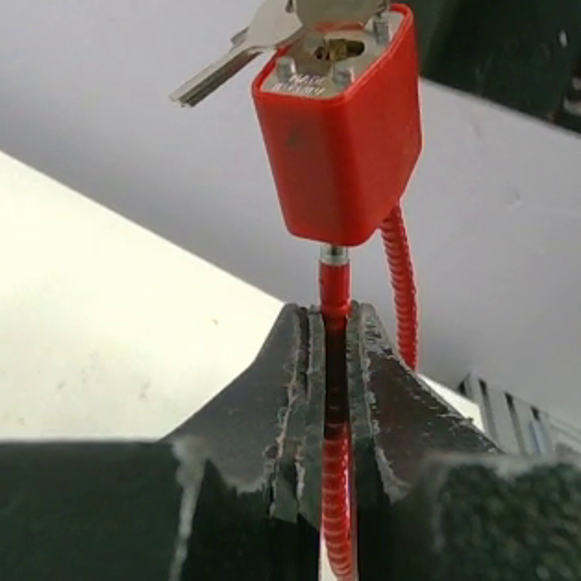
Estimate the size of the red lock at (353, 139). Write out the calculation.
True size ~ 3.2 cm
Opposite edges: (327, 35), (377, 231)
Size in the image = sqrt((377 - 327)**2 + (231 - 35)**2) = 202 px
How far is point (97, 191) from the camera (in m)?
0.625
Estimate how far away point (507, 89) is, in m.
0.222
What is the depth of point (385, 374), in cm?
10.2
